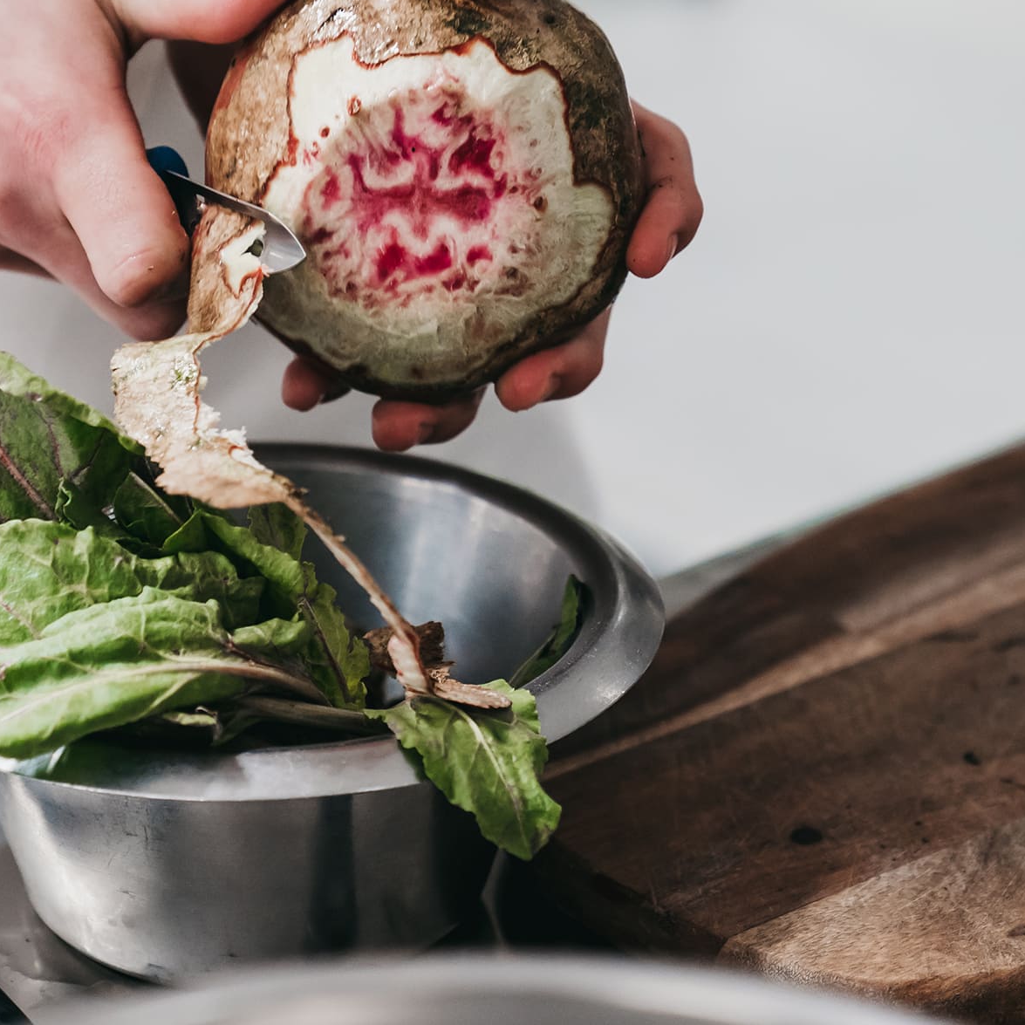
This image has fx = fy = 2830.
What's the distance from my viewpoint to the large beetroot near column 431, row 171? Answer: ~0.760 meters
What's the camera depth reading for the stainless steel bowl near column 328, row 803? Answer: ~0.676 meters
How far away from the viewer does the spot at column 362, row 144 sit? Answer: ~0.758 meters
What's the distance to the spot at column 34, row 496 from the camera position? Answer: ~0.739 meters
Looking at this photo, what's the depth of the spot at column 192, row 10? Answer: ~0.764 meters
